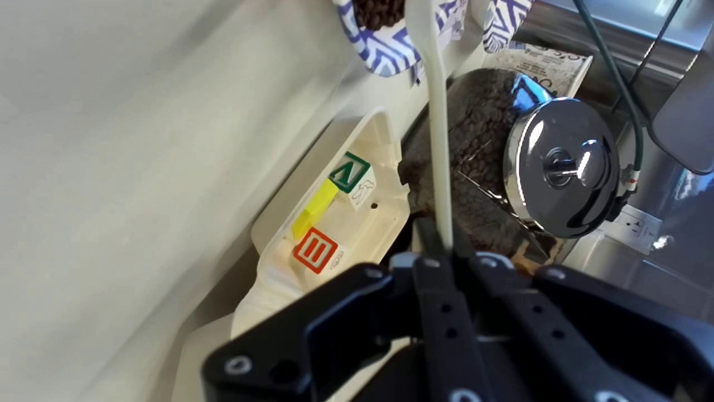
Find the metal lid. Give the pixel, then the depth in inches. Write "none" for anything that's not in the picture. 560,168, 15 in
